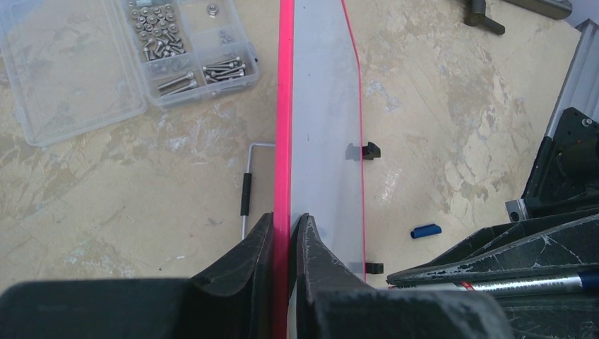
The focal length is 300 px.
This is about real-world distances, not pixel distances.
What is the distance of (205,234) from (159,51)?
24.0 cm

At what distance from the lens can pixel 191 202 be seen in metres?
0.365

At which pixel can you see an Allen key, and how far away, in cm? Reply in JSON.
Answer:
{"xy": [246, 194], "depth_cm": 37.5}

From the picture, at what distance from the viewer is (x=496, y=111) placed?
0.481 meters

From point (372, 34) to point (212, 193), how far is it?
333 millimetres

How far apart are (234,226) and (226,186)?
5.0cm

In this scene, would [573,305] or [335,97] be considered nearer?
[573,305]

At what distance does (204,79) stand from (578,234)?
38.3 centimetres

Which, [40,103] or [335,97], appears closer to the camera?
[335,97]

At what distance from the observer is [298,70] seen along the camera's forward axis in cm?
15.2

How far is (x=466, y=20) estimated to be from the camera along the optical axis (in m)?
0.501

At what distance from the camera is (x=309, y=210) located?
0.156m

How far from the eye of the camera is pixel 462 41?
0.496 metres

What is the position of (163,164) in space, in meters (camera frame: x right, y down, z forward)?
(-0.171, -0.010, 0.367)

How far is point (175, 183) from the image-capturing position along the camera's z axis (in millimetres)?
365

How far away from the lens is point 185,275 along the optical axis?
0.347 m

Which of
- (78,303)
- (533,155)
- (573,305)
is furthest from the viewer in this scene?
(533,155)

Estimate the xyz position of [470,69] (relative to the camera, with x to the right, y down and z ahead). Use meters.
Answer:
(0.270, -0.166, 0.488)
